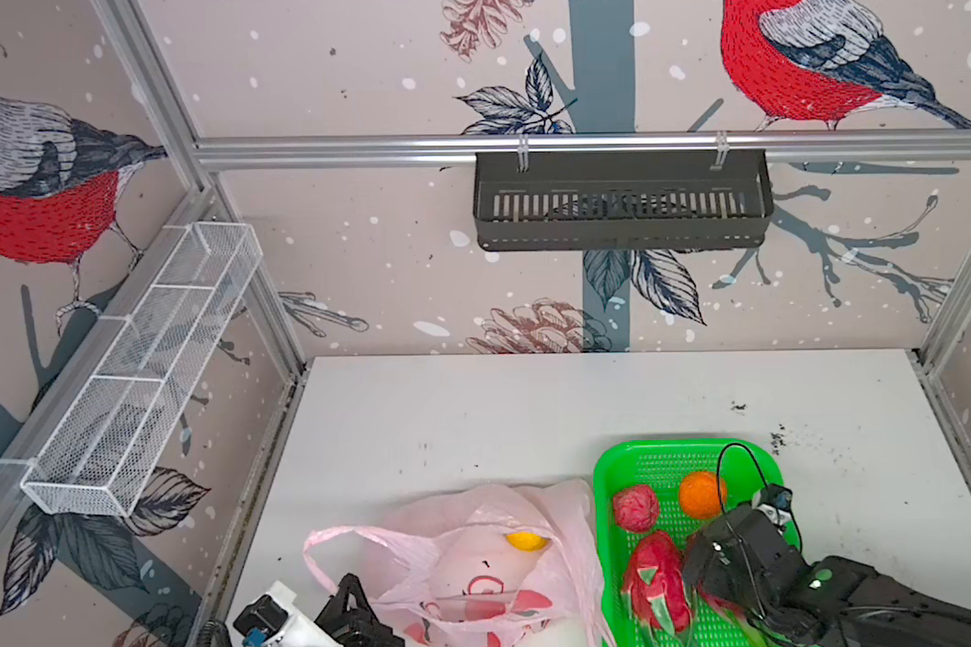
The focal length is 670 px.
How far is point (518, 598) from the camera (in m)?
0.856
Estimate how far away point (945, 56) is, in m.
0.899
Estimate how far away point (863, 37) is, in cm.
88.8
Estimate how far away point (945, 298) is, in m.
1.198
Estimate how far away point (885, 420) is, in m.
1.166
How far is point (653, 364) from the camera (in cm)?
126.9
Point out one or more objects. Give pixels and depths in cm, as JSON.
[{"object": "black hanging wire basket", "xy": [560, 200], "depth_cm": 110.3}, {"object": "white wire mesh shelf", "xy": [135, 376], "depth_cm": 79.5}]
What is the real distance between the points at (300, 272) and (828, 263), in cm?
90.7
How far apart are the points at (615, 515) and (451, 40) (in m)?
0.686
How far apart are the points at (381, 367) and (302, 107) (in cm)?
46.4
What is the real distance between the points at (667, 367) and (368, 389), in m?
0.557
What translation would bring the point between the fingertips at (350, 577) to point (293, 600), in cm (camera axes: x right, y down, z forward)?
-1.8, -0.3, -10.3
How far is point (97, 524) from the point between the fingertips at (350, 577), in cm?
33.1
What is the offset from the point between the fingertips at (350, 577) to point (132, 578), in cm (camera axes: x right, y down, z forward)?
-31.9, 3.1, 12.3
